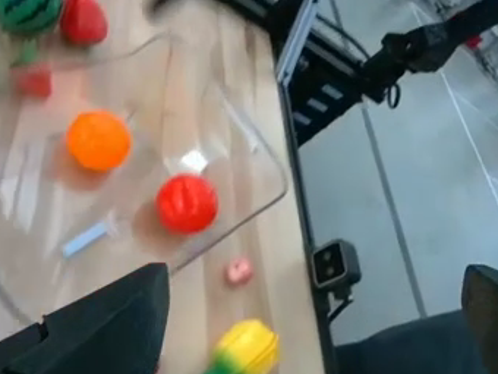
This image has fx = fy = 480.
(1) Work out how far the red ball at x=188, y=201 is from the camera's viewpoint.
Solution: 41.2cm
(2) Teleop here, how wide is the red ball at x=188, y=201 so I can set the jaws?
Solution: 5.2cm
